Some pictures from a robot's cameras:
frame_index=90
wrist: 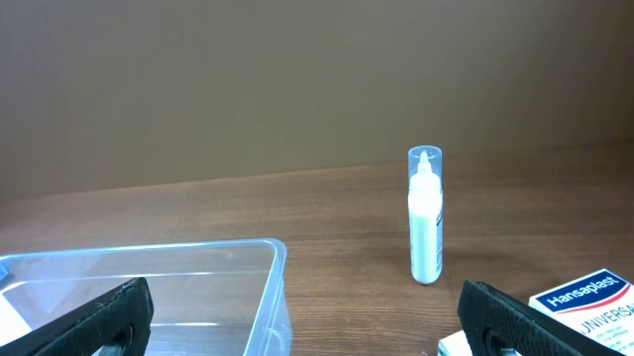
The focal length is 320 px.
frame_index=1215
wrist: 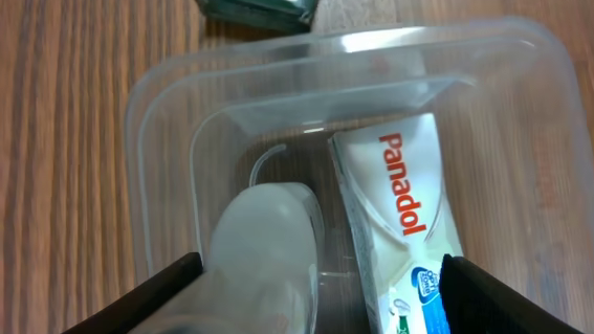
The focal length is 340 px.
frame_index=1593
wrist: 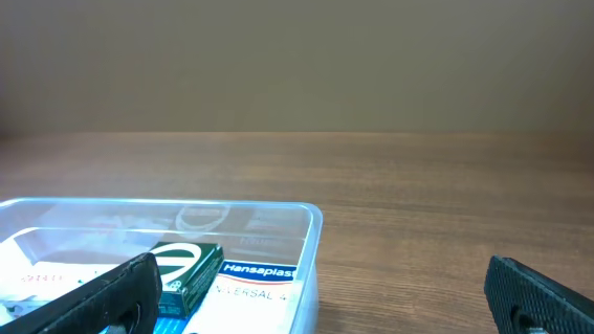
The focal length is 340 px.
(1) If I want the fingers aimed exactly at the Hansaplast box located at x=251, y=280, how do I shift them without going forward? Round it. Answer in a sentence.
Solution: Adjust 7 centimeters to the left and 14 centimeters down.
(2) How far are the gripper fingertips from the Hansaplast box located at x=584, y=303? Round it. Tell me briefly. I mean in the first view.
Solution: Around 26 centimeters, I'd say.
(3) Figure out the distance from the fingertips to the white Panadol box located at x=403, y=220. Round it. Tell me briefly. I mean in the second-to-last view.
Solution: About 7 centimeters.
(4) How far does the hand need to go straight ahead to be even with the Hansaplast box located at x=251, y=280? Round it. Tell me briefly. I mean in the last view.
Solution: Approx. 13 centimeters.
